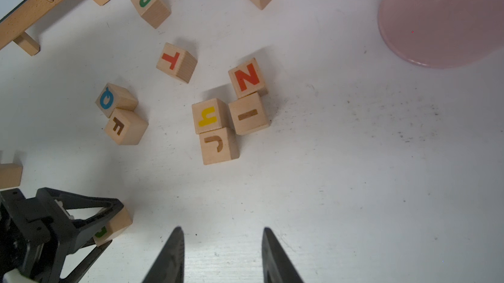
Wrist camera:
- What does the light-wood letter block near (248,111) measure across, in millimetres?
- Approximately 31 mm.
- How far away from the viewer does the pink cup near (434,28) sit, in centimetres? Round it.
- Close to 17 cm.
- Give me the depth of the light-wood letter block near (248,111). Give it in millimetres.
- 189 mm, roughly.
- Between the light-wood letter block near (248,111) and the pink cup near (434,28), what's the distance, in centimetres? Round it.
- About 16 cm, straight-line.
